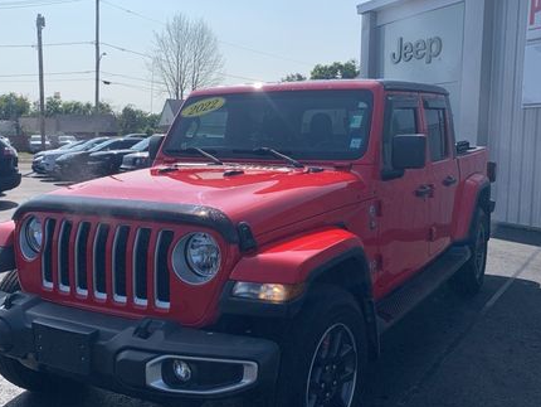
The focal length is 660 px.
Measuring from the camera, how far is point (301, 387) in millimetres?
3055

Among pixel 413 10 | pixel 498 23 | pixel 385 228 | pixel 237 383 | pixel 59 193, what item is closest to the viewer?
pixel 237 383

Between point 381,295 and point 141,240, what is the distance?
2.00 m

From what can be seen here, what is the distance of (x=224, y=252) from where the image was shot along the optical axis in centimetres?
304

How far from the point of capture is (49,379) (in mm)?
4141

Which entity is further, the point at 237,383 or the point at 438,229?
the point at 438,229

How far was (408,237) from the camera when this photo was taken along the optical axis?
4904 millimetres

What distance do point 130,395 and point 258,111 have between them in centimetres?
245

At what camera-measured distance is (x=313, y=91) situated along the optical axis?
185 inches

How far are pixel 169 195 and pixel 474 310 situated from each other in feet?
13.7

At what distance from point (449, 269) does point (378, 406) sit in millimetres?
1977

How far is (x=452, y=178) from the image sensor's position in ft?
20.0

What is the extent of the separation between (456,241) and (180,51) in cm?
4024

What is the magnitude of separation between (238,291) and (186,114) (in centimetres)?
251

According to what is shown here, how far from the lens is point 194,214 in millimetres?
3063

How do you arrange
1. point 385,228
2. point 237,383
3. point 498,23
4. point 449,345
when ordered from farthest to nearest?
point 498,23 → point 449,345 → point 385,228 → point 237,383

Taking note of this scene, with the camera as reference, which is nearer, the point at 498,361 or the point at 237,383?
the point at 237,383

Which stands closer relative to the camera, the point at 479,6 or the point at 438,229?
the point at 438,229

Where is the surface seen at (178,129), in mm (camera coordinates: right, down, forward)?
(-724, -580, 5114)

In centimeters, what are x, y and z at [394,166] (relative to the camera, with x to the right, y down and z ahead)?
(82, -24, 439)

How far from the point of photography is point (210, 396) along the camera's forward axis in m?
2.78

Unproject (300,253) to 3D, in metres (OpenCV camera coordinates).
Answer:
(0.14, 0.24, 3.09)

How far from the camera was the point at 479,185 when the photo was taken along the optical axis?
674 centimetres
